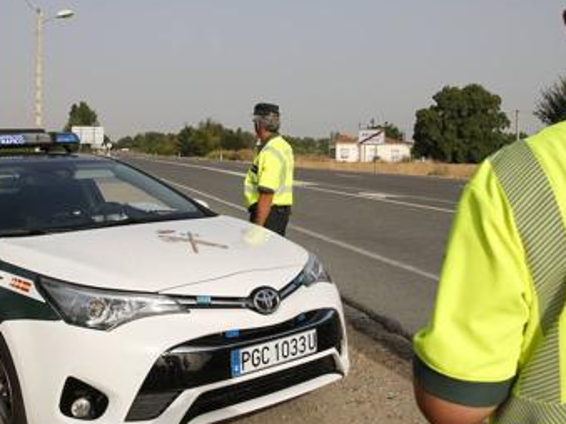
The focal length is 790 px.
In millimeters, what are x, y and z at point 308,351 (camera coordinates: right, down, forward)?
(124, 688, 3873)

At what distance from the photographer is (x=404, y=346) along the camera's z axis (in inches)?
219

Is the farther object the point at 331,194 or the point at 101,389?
the point at 331,194

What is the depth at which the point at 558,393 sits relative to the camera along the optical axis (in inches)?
49.7

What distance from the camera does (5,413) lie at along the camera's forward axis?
370 centimetres

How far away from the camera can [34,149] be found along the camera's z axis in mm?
6259

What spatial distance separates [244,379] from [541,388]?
2425 mm

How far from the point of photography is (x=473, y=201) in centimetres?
128

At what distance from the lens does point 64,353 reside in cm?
340

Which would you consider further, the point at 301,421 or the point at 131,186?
the point at 131,186

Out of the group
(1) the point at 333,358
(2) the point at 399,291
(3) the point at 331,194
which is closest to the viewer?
(1) the point at 333,358

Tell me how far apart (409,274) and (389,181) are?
20.1 metres

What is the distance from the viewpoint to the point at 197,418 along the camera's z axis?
3.48 meters

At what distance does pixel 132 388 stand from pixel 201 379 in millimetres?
298

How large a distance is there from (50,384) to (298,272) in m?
1.36

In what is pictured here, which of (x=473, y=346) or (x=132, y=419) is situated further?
(x=132, y=419)

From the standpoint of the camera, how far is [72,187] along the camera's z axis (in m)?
4.93

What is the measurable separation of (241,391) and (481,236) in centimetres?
251

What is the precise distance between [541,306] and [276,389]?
8.56 feet

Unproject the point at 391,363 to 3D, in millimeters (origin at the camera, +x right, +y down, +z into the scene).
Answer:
(708, 986, 5112)

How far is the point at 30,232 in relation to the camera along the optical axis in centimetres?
421

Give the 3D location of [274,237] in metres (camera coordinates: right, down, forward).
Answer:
(-0.05, 0.16, 4.69)

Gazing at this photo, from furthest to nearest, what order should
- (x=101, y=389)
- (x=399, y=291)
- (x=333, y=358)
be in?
(x=399, y=291), (x=333, y=358), (x=101, y=389)
